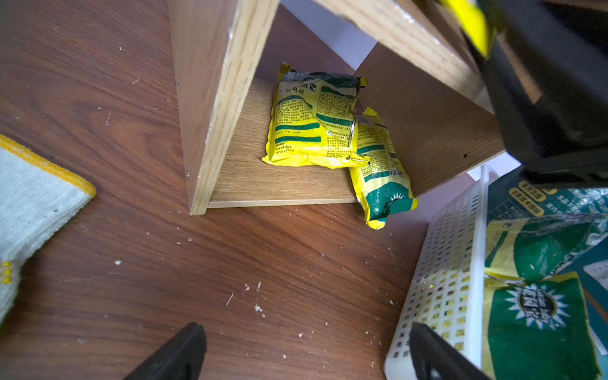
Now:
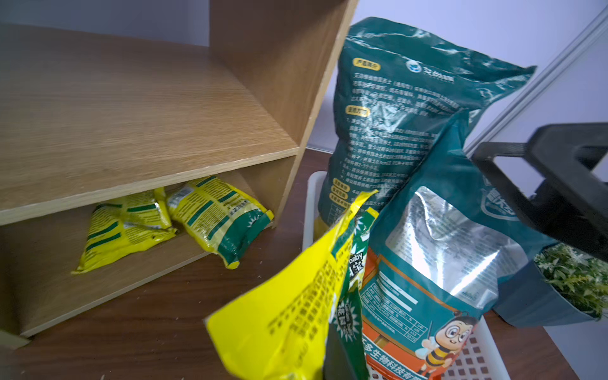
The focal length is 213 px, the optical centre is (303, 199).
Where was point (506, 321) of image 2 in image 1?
out of view
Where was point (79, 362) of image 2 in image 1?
[243, 256]
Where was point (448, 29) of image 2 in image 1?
out of view
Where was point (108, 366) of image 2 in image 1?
[267, 274]
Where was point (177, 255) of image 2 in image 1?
[334, 189]
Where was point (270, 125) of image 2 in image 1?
hidden
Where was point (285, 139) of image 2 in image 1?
hidden
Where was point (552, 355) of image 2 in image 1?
out of view
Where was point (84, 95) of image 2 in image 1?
out of view
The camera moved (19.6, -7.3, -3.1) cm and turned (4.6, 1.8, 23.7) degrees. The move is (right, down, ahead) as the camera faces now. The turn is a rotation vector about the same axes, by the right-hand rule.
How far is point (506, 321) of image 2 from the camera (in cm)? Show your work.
Same point in image 1: out of view, so can't triangulate
Estimated depth ≈ 43.6 cm
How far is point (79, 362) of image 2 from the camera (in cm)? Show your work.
Same point in image 1: (243, 256)
Lens distortion: small, but non-square pixels can throw off triangulation
Estimated depth ≈ 21.5 cm
